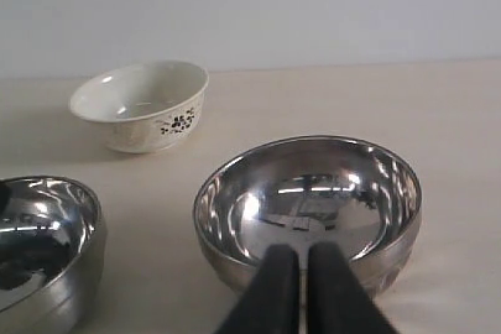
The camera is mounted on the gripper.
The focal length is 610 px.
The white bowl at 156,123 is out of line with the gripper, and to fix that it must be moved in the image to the right.
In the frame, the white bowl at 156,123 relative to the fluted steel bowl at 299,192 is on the left.
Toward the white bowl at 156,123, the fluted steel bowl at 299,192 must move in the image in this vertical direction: up.
